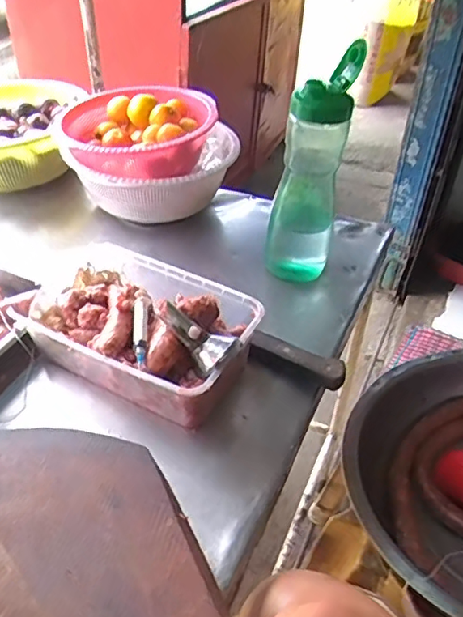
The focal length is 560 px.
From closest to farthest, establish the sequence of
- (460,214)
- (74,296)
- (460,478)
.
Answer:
(74,296), (460,478), (460,214)

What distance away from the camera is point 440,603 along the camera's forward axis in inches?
26.21

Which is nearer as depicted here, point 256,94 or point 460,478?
point 460,478

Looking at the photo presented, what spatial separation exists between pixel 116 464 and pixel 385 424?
48.9 cm

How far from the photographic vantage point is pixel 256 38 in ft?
6.257

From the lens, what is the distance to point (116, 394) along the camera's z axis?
24.13 inches

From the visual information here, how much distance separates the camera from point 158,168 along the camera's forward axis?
805 millimetres

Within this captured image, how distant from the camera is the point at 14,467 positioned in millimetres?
442

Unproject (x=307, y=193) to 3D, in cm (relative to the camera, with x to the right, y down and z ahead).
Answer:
(10.5, -15.9, 77.9)

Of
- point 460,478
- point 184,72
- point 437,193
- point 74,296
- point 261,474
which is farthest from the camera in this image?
point 437,193

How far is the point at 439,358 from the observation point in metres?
0.872

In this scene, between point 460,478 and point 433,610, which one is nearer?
point 433,610

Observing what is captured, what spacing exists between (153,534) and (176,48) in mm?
1461

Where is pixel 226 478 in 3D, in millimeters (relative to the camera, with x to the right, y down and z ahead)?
(-5, 171, 551)

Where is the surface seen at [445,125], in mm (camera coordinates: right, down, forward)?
(577, -493, 1523)

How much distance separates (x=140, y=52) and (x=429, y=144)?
0.886 meters

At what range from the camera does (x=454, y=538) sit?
2.592 feet

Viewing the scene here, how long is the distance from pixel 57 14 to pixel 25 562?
1.656 meters

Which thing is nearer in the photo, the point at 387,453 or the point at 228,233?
the point at 387,453

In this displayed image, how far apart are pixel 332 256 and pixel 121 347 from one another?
387 millimetres

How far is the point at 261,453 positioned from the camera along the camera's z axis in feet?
1.854

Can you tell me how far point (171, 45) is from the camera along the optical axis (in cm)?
157.5

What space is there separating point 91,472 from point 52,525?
0.163 ft
